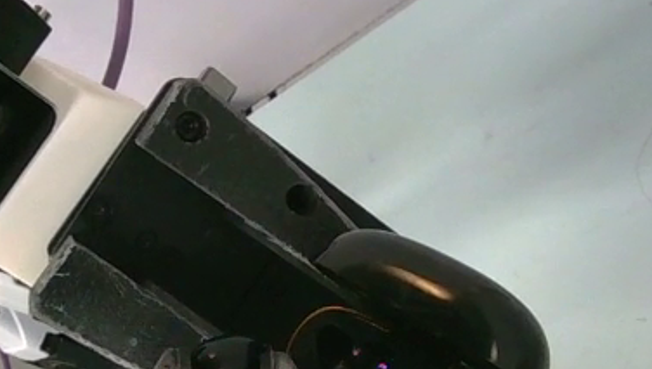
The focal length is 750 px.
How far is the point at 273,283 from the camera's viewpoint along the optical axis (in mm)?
182

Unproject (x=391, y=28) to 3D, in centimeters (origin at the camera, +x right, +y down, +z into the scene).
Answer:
(5.2, -12.8, 65.7)

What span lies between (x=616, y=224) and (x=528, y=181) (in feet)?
0.219

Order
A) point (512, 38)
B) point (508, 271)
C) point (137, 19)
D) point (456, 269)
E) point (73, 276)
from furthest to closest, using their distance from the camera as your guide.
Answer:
point (137, 19)
point (512, 38)
point (508, 271)
point (73, 276)
point (456, 269)

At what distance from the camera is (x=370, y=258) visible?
0.152m

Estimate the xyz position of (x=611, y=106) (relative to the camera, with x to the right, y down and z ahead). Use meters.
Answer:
(0.177, -0.047, 0.502)

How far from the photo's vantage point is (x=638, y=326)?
420mm

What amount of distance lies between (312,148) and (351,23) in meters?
0.164

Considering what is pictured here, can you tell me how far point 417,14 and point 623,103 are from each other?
20.7cm

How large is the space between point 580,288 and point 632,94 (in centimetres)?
13.2

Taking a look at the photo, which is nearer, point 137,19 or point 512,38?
point 512,38

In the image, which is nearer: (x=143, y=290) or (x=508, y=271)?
(x=143, y=290)

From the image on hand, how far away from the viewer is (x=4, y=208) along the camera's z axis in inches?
7.57

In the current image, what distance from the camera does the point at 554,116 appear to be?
0.521 metres

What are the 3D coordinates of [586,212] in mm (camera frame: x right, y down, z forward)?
(156, 18, 473)

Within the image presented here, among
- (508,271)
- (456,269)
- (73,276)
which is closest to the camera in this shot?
(456,269)

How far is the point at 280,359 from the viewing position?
0.131 meters

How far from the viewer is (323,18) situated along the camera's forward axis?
2.399 ft

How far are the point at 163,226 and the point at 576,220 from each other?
13.69 inches

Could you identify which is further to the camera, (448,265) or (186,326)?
(186,326)

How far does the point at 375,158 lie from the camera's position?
0.590m

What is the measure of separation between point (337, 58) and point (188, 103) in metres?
0.507

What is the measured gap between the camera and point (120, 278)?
17.7 cm
